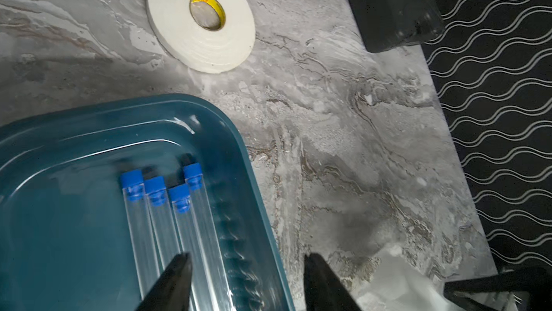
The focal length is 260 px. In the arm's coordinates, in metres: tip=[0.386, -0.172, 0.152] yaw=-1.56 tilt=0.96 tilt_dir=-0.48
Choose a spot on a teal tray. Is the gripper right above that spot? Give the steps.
Teal tray: at (26, 291)
Where the gripper would land: (153, 245)
Gap right in the image ≈ -0.072 m
Gap up in the image ≈ -0.021 m
Image right, in the arm's axes = (cos(yaw), sin(yaw)) = (cos(-1.56), sin(-1.56)) = (0.011, -1.000)
Image up, in the arm's axes = (-sin(yaw), cos(yaw)) = (1.000, 0.011)
Move = gap right × image right + gap up × image up = -0.072 × (0.011, -1.000) + (-0.021) × (1.000, 0.011) = (-0.022, 0.072) m
Goal = tip + move = (0.386, -0.172) + (-0.022, 0.072) = (0.364, -0.100) m
Distance to move = √((-0.022)² + 0.072²) = 0.075 m
Lined up (within 0.02 m)? 0.075 ≥ 0.02, so no
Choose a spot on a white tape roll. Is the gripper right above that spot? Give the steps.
White tape roll: at (211, 51)
Where the gripper would land: (153, 245)
Gap right in the image ≈ 0.035 m
Gap up in the image ≈ 0.170 m
Image right, in the arm's axes = (cos(yaw), sin(yaw)) = (cos(-1.56), sin(-1.56)) = (0.011, -1.000)
Image up, in the arm's axes = (-sin(yaw), cos(yaw)) = (1.000, 0.011)
Move = gap right × image right + gap up × image up = 0.035 × (0.011, -1.000) + 0.170 × (1.000, 0.011) = (0.170, -0.033) m
Goal = tip + move = (0.386, -0.172) + (0.170, -0.033) = (0.556, -0.205) m
Distance to move = √(0.170² + (-0.033)²) = 0.173 m
Lined up (within 0.02 m)? 0.173 ≥ 0.02, so no
